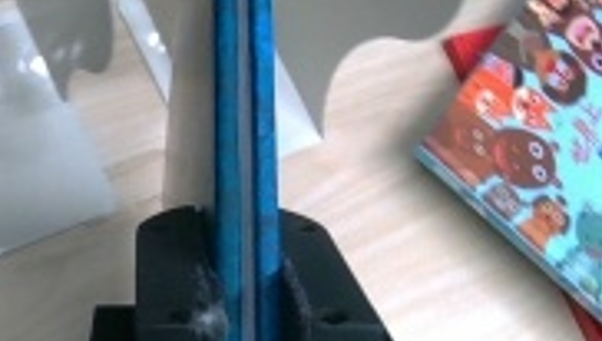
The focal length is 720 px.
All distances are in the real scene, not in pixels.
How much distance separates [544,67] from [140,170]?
11.09 inches

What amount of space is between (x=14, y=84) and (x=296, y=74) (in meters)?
0.17

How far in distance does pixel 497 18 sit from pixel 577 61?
6.6 centimetres

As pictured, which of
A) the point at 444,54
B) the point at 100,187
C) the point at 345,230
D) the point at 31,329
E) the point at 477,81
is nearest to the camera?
the point at 31,329

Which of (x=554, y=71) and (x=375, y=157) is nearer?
(x=375, y=157)

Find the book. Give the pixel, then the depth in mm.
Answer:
(246, 71), 99 mm

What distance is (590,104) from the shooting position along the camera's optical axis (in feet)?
1.72

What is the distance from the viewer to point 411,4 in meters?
0.37

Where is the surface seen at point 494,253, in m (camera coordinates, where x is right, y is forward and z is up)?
(0.121, 0.491, -0.054)

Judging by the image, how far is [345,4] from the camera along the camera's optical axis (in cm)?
40.8

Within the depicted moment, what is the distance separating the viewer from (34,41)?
0.41 metres

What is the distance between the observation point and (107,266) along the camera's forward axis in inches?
14.94

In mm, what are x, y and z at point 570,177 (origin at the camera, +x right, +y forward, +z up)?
(165, 492, -5)

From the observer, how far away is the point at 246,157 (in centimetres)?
9.4

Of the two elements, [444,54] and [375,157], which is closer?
[375,157]

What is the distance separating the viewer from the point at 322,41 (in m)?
0.44

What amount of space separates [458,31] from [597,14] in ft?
0.32

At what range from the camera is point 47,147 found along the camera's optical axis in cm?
38.7
